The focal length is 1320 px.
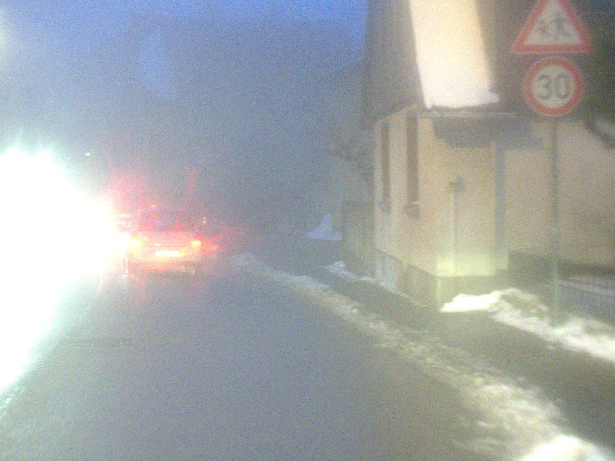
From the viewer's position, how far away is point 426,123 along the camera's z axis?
19032 millimetres

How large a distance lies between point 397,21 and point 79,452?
14.5m

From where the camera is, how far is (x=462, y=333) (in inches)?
545

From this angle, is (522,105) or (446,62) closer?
(522,105)

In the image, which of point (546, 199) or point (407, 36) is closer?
point (546, 199)

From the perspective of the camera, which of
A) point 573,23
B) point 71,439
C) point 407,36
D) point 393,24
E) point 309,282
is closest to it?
point 71,439

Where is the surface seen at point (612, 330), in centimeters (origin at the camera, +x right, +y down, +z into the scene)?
(293, 96, 1259)

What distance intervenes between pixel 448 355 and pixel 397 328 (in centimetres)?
298

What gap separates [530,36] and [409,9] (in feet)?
21.9

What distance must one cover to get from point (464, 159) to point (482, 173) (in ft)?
0.95

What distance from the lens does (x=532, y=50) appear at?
1307cm

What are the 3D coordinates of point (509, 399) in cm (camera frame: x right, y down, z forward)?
(144, 120, 937)

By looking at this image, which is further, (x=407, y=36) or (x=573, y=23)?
(x=407, y=36)

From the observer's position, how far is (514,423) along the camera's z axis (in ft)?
28.7

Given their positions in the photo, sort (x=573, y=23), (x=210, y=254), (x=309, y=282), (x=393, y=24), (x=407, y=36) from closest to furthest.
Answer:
(x=573, y=23)
(x=407, y=36)
(x=393, y=24)
(x=309, y=282)
(x=210, y=254)

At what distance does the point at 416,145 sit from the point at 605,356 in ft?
25.5

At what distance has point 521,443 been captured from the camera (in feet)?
27.1

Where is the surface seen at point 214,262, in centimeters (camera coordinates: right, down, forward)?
(-190, 65, 2685)

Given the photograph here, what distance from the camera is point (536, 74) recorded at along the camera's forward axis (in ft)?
42.7

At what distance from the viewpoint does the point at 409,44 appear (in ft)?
64.1

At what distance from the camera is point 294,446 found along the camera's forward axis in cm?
818

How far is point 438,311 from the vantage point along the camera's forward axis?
16887mm

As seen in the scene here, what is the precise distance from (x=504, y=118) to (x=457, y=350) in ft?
7.95
